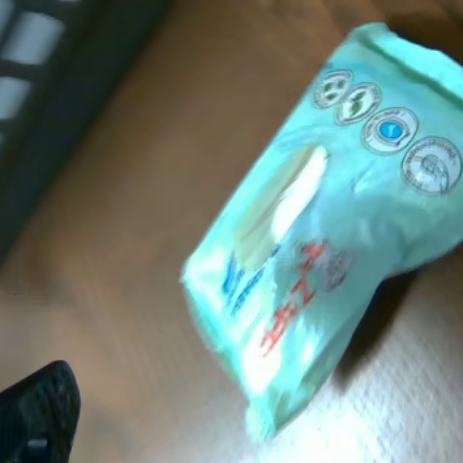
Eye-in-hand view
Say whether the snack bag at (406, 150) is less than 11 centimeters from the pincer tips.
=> yes
